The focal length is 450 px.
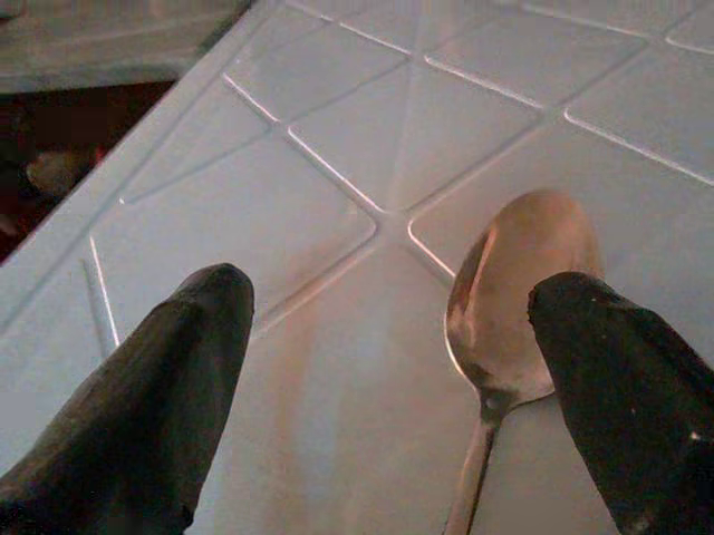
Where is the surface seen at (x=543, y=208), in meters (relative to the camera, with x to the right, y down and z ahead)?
(0.054, -0.015, 0.130)

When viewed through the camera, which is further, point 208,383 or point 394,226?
point 394,226

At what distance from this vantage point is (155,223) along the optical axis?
19.3cm

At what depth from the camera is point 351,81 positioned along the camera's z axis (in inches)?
10.42

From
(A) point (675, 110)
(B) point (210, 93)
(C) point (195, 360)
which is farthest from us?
(B) point (210, 93)

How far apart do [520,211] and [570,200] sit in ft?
0.057

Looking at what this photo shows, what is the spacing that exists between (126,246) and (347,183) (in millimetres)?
94

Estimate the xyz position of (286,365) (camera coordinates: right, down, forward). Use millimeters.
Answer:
(-20, 29, 127)

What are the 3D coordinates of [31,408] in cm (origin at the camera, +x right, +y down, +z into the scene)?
(-9.3, 4.2, 12.8)

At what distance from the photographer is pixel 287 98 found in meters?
0.262

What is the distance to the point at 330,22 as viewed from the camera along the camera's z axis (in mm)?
342

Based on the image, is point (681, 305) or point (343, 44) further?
point (343, 44)

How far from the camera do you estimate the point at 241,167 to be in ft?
0.701

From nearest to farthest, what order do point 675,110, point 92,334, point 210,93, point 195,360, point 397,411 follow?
point 195,360, point 397,411, point 92,334, point 675,110, point 210,93

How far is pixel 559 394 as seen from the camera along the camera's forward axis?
91 mm

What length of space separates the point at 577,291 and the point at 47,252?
0.201 meters

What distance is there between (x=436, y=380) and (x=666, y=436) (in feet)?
0.193

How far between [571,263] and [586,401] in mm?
50

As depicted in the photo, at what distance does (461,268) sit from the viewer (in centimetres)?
13.0

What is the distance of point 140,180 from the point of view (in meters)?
0.223

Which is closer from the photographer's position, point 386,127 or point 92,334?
point 92,334

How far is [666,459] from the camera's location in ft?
0.201

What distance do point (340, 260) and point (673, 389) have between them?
105 millimetres
